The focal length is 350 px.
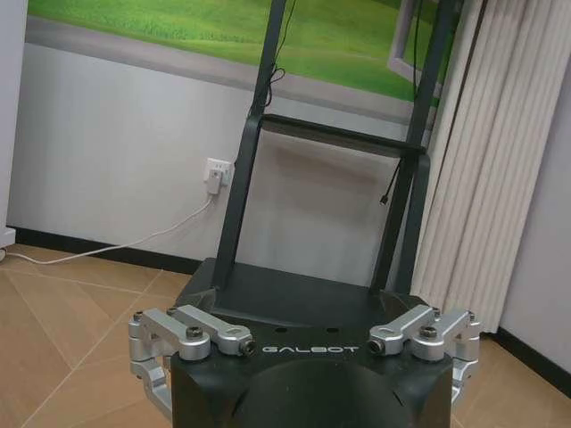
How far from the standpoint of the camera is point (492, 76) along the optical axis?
3.626 ft

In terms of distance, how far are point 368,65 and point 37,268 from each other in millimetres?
1275

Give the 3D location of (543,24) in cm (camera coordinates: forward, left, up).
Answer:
(108.7, -82.6, 60.7)

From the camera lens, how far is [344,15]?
1.184 m

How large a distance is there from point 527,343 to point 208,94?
4.423 feet

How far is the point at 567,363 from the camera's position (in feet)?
3.240

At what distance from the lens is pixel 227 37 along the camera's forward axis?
3.857 feet

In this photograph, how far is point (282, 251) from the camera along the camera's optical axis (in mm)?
1308

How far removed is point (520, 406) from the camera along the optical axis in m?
0.865

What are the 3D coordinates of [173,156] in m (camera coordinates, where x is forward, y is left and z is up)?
(1.230, 0.380, 0.214)

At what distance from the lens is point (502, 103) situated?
1.117m

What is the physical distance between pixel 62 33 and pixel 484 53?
4.515 ft

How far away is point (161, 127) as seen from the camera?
1.212 metres

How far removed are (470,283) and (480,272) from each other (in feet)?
0.170

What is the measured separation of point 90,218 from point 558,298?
5.119 feet

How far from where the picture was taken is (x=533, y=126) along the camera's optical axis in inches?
44.39

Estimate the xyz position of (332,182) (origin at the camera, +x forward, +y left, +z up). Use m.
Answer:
(1.276, -0.187, 0.127)

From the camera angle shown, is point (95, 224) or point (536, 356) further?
point (95, 224)

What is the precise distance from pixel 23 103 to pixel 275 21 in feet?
2.923

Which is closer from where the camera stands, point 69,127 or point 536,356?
point 536,356
